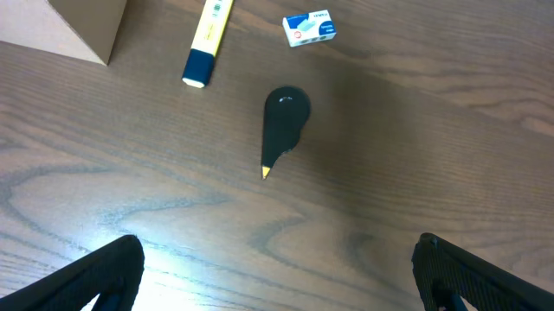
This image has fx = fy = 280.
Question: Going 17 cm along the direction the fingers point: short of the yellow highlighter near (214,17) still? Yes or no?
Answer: Yes.

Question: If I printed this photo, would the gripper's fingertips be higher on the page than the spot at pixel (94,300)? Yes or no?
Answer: Yes.

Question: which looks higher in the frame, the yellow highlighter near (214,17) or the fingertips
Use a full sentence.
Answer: The yellow highlighter near (214,17) is higher in the frame.

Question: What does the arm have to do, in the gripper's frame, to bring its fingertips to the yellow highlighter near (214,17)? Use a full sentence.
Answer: It's 6.4 cm to the left, 8.0 cm up and 24.8 cm forward.

